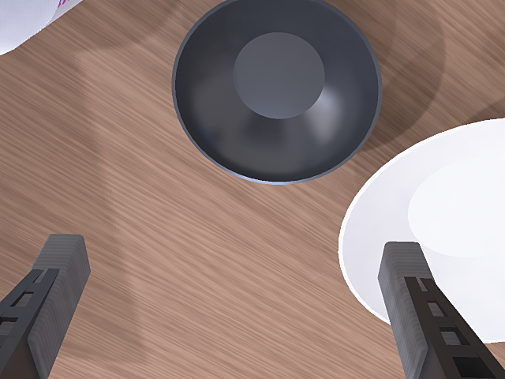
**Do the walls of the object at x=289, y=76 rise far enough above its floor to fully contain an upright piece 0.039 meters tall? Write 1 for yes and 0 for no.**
0

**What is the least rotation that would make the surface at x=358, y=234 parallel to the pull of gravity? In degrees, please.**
48

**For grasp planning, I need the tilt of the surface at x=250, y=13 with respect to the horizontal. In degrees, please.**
41

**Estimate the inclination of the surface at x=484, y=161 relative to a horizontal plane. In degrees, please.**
3

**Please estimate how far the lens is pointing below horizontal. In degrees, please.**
54

